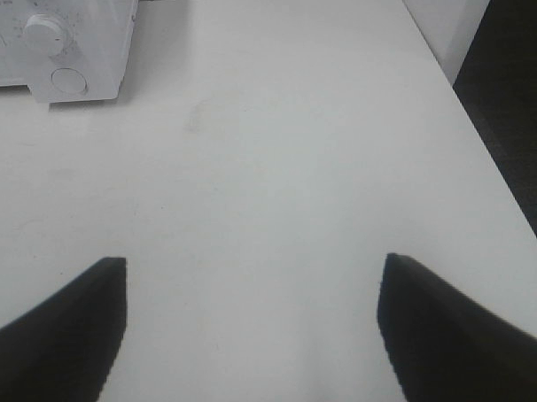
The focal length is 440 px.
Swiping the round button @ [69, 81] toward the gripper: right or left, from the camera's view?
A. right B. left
A
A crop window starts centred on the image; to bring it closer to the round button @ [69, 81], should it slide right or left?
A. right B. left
B
